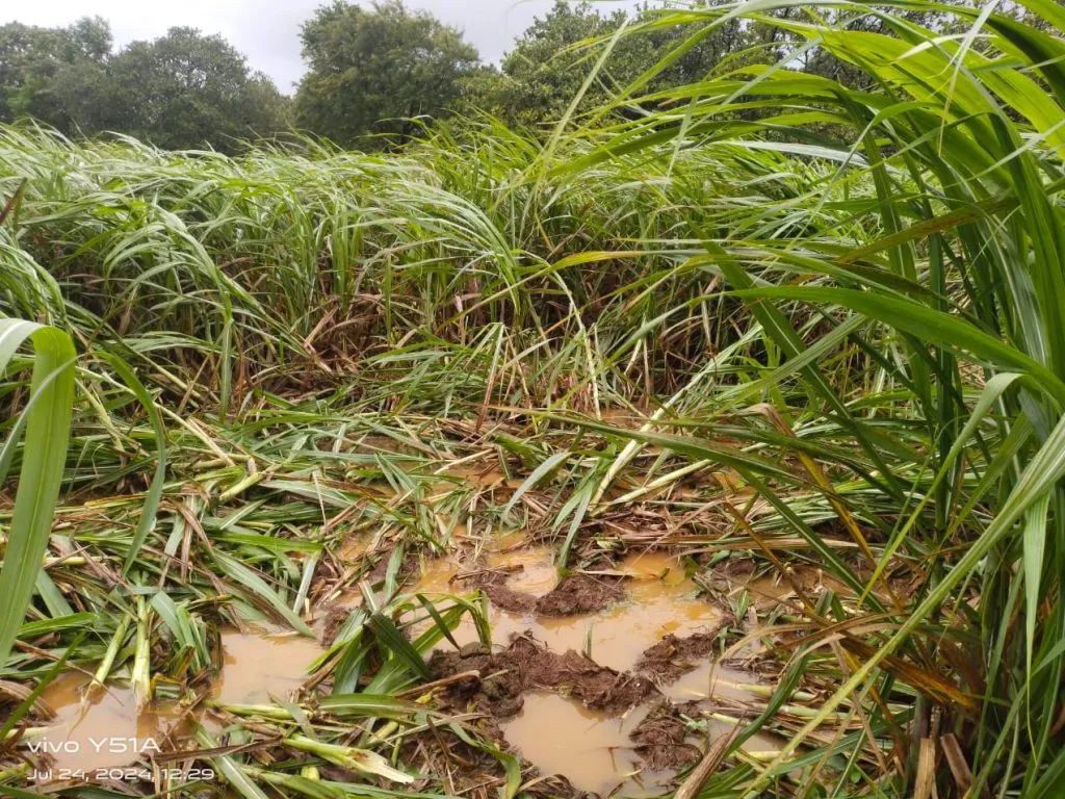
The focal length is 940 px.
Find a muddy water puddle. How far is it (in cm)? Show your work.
Pixel: (589, 630)
Edges: (414, 588), (719, 618)
Span in pixels = sqrt((719 - 414)^2 + (618 - 588)^2) = 306 px
Actual span ≈ 89.2 cm
Distance from the camera = focal length * actual span / span in pixels = 940 * 89.2 / 306 = 274.0 cm
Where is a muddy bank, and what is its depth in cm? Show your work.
Pixel: (536, 675)
Edges: (430, 667), (655, 689)
Span in pixels = sqrt((655 - 430)^2 + (689 - 667)^2) = 226 px
Actual span ≈ 58.6 cm
Distance from the camera = focal length * actual span / span in pixels = 940 * 58.6 / 226 = 243.7 cm
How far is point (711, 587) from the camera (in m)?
2.849
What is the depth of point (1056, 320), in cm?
162.7
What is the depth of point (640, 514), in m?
3.274
